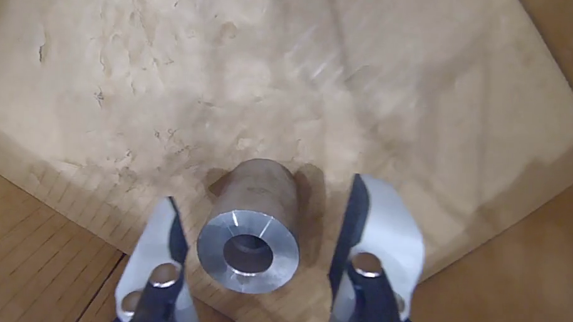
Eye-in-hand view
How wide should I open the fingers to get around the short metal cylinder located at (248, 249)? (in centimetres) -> About 3.3 cm
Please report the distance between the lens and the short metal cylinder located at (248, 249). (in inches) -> About 4.7 in
